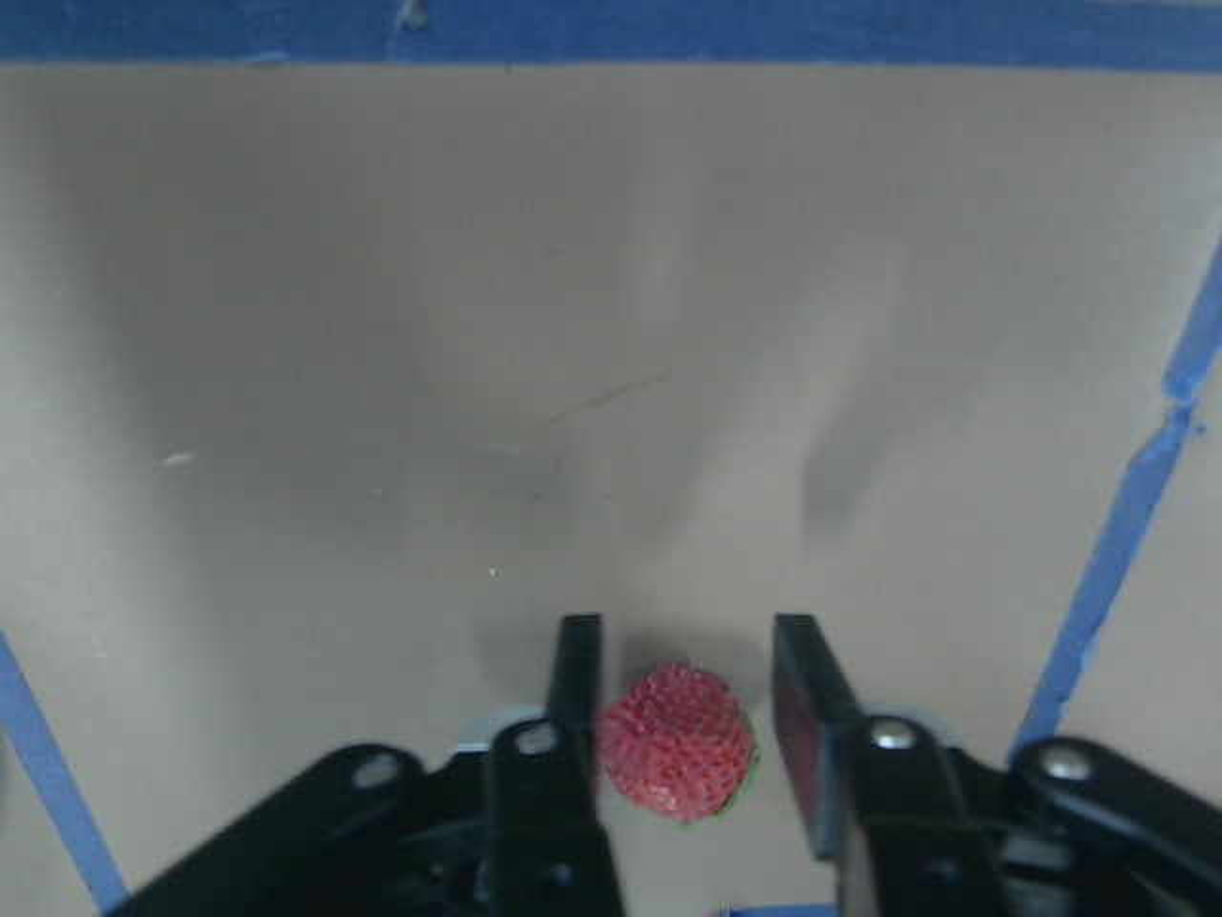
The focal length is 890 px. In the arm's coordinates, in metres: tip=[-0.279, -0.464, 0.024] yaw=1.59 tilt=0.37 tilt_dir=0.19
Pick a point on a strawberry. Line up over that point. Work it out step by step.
Strawberry: pixel (674, 740)
Going straight down, the gripper lands at: (674, 567)
Error right in the picture: about -0.001 m
Error up in the picture: about -0.021 m
Picture right, in the arm's axes = (cos(yaw), sin(yaw)) = (cos(1.59), sin(1.59)) = (-0.019, 1.000)
Picture up, in the arm's axes = (-sin(yaw), cos(yaw)) = (-1.000, -0.019)
Move = error right * picture right + error up * picture up = -0.001 * (-0.019, 1.000) + (-0.021) * (-1.000, -0.019) = (0.021, -0.001) m
Target = tip + move = (-0.279, -0.464) + (0.021, -0.001) = (-0.258, -0.465) m
Length of the move = sqrt(0.021^2 + (-0.001)^2) = 0.021 m
Already lined up (within 0.02 m)? 0.021 >= 0.02, so no
